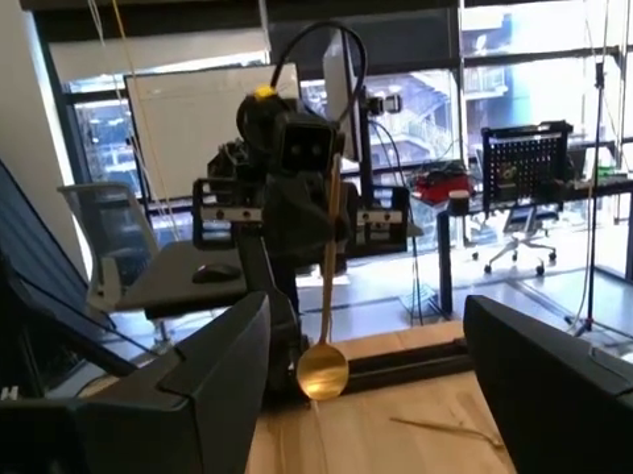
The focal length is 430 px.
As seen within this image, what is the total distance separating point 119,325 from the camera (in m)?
2.791

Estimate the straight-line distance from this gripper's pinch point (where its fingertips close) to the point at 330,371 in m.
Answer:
0.218

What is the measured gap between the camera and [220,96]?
3.114 m

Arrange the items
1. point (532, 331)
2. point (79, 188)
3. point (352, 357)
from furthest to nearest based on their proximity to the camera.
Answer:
point (79, 188) → point (352, 357) → point (532, 331)

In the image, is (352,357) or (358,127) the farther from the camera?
(358,127)

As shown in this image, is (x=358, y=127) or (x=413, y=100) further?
(x=413, y=100)

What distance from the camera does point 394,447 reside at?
563 mm

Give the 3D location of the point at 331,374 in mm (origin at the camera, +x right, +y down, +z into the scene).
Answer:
(11, 101, 311)

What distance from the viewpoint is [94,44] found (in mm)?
3199

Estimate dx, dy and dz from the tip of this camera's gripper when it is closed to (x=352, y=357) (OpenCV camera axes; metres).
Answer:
(0.051, 0.201, 0.665)

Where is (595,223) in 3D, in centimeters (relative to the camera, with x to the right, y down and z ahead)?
(155.3, -7.7, 228.1)

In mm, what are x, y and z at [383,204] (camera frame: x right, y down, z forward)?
(61, -29, 387)

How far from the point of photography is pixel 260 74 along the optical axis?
3125 millimetres

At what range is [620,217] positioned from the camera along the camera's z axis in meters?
3.636

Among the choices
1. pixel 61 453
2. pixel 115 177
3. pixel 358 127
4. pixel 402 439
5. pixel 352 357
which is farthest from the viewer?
pixel 115 177

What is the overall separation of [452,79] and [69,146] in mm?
3111

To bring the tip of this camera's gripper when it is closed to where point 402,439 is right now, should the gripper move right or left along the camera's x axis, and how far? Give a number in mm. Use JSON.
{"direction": "right", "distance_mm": 102}

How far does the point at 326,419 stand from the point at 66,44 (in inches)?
140.41

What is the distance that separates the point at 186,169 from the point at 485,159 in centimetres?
210.2

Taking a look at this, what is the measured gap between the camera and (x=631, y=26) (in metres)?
3.532

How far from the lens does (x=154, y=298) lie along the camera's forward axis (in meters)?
1.070

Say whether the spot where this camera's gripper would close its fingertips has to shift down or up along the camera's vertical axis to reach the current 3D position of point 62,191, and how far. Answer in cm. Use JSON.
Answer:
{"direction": "up", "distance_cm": 24.1}

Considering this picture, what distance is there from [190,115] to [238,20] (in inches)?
32.90

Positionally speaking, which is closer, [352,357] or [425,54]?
[352,357]

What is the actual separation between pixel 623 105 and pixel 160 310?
4193 mm

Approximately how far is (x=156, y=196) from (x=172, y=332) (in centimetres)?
105.2

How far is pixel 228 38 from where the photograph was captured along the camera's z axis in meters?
3.259
